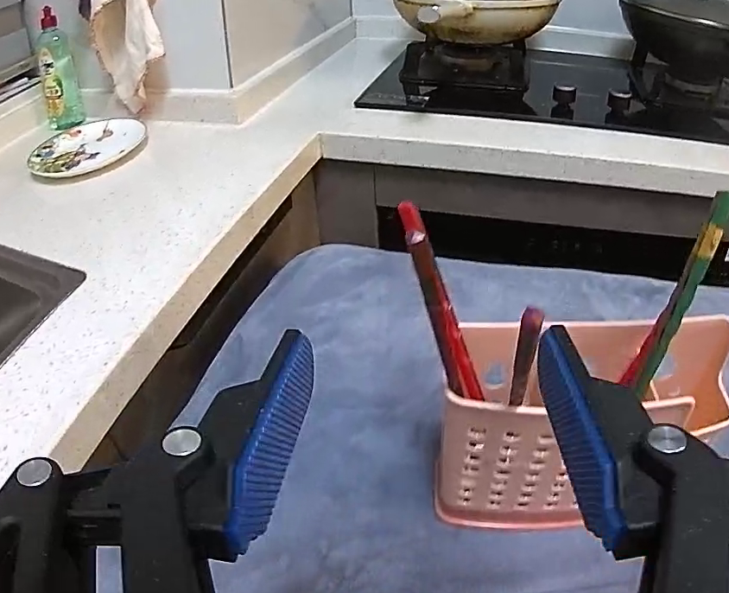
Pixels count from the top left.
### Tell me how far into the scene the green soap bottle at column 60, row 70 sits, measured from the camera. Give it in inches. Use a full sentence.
The distance from the camera to the green soap bottle at column 60, row 70 is 30.1in.

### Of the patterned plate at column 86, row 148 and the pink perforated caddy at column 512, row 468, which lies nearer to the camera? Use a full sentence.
From the camera's viewpoint, the closer of the patterned plate at column 86, row 148 and the pink perforated caddy at column 512, row 468 is the pink perforated caddy.

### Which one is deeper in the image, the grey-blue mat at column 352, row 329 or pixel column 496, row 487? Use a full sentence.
For pixel column 496, row 487 versus the grey-blue mat at column 352, row 329, the deeper object is the grey-blue mat at column 352, row 329.

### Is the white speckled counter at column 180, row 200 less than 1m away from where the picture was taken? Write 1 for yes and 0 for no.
1

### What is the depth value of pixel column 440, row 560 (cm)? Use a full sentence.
The distance from the camera to pixel column 440, row 560 is 33.1cm.

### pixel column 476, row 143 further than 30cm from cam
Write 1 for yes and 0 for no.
1

